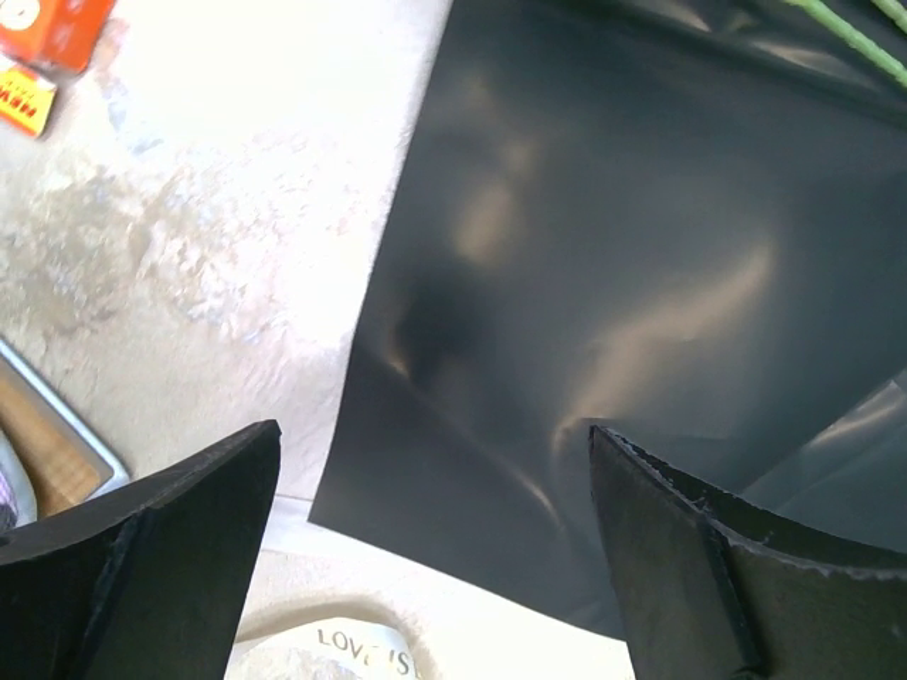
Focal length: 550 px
the black wrapping sheet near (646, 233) lateral offset from the jaws (cm; count right as positive) = 8.8
the black wrapping sheet forward offset from fingertips along the approach axis (cm) = 11.2
